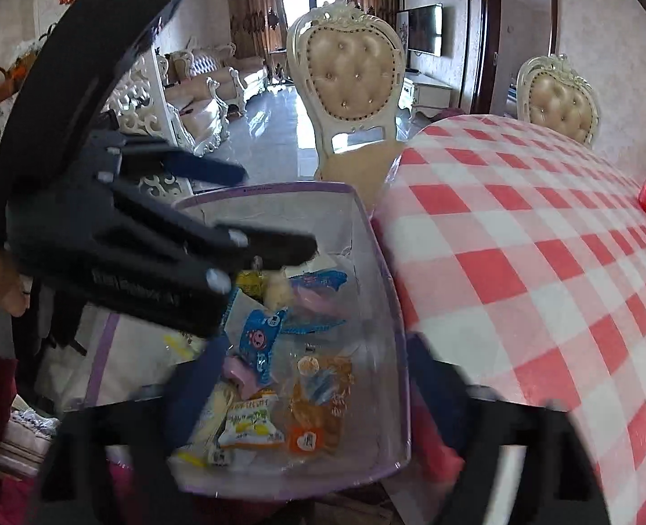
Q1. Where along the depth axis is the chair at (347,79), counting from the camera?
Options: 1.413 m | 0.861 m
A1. 0.861 m

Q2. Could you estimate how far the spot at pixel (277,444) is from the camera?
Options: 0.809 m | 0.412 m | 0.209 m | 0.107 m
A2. 0.209 m

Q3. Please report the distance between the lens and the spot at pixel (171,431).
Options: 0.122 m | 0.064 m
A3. 0.064 m

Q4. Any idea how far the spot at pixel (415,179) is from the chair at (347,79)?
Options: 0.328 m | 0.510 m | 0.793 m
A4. 0.793 m

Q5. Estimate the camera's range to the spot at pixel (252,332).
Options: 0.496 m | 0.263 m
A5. 0.263 m

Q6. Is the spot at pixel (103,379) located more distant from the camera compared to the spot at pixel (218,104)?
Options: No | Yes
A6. No

